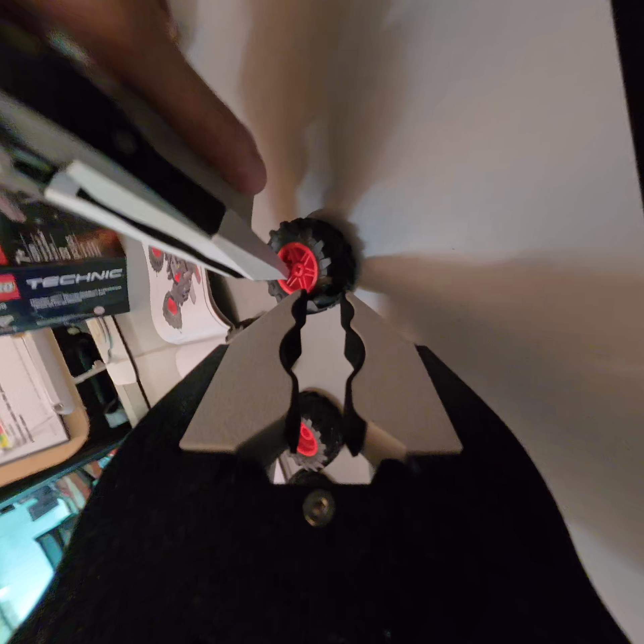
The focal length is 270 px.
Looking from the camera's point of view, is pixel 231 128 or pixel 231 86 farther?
pixel 231 86

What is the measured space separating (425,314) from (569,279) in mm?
57

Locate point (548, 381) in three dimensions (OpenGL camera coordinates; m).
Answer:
(0.100, -0.026, -0.119)

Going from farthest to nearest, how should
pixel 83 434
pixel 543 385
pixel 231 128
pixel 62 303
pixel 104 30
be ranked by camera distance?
pixel 83 434 > pixel 62 303 > pixel 543 385 > pixel 231 128 > pixel 104 30

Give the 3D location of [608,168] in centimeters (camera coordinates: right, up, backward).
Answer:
(9.7, 5.2, -9.1)

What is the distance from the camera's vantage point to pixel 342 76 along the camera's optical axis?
0.132 meters

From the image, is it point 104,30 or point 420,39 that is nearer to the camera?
point 104,30

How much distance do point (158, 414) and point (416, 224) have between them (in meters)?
0.130

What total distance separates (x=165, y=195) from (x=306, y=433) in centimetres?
18.2

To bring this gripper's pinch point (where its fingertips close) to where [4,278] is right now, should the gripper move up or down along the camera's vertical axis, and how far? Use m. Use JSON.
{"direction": "up", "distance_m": 0.029}

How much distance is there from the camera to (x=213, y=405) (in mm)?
74

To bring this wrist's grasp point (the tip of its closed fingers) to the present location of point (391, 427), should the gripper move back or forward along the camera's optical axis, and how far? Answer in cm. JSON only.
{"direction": "back", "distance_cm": 8.4}

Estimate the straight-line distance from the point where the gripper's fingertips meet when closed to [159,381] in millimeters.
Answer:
372

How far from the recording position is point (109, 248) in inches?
13.31

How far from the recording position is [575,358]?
11.1 centimetres

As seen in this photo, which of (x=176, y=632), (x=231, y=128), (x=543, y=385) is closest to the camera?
(x=176, y=632)

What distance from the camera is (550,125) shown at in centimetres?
9.7

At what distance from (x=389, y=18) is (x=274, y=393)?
0.160 metres

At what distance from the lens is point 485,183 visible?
0.112 m

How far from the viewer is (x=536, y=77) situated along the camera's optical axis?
0.095 metres

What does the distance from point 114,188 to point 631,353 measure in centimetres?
18.7

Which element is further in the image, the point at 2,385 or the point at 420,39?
the point at 2,385

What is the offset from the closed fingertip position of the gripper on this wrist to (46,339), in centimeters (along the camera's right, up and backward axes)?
(-36.4, -3.8, -20.4)

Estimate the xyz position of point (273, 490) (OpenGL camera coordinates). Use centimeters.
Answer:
(-0.9, -3.3, -5.2)

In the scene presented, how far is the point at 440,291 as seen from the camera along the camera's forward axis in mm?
135

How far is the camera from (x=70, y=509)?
3295 mm

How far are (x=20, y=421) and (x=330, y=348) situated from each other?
1.465 ft
